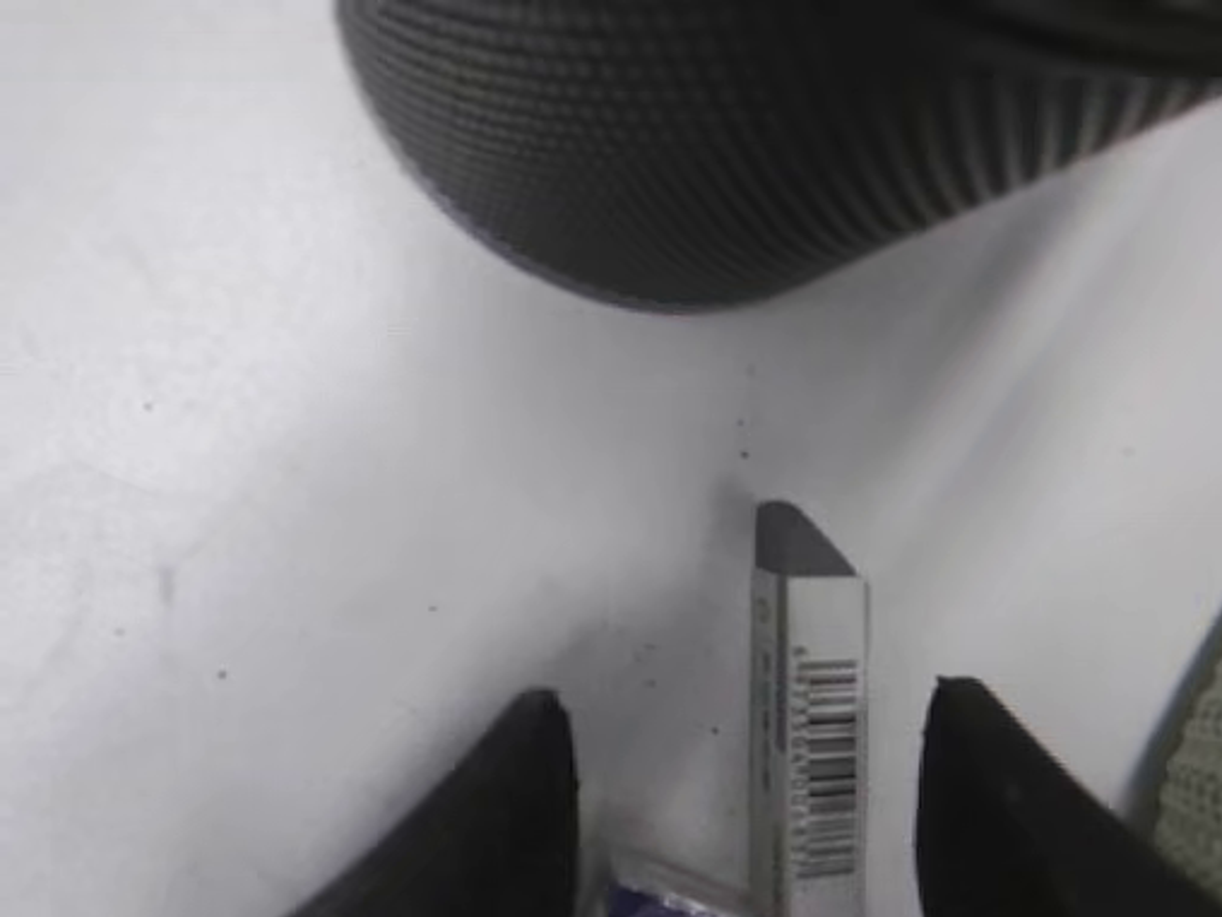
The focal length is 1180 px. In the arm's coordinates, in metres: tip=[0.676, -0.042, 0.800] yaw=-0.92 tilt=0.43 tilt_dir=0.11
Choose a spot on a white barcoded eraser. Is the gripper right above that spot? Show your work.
White barcoded eraser: pixel (811, 747)
Spot straight below the gripper: (696, 719)
Gap right in the image ≈ 0.012 m
Gap up in the image ≈ -0.002 m
Image right, in the arm's axes = (cos(yaw), sin(yaw)) = (cos(-0.92), sin(-0.92)) = (0.606, -0.796)
Image up, in the arm's axes = (-sin(yaw), cos(yaw)) = (0.796, 0.606)
Move = gap right × image right + gap up × image up = 0.012 × (0.606, -0.796) + (-0.002) × (0.796, 0.606) = (0.006, -0.011) m
Goal = tip + move = (0.676, -0.042) + (0.006, -0.011) = (0.682, -0.053) m
Distance to move = √(0.006² + (-0.011)²) = 0.013 m
Lined up (within 0.02 m)? 0.013 < 0.02, so yes
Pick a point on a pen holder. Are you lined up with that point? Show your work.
Pen holder: pixel (713, 121)
Spot straight below the gripper: (696, 719)
Gap right in the image ≈ -0.013 m
Gap up in the image ≈ 0.054 m
Image right, in the arm's axes = (cos(yaw), sin(yaw)) = (cos(-0.92), sin(-0.92)) = (0.606, -0.796)
Image up, in the arm's axes = (-sin(yaw), cos(yaw)) = (0.796, 0.606)
Move = gap right × image right + gap up × image up = -0.013 × (0.606, -0.796) + 0.054 × (0.796, 0.606) = (0.035, 0.043) m
Goal = tip + move = (0.676, -0.042) + (0.035, 0.043) = (0.711, 0.001) m
Distance to move = √(0.035² + 0.043²) = 0.055 m
Lined up (within 0.02 m)? 0.055 ≥ 0.02, so no
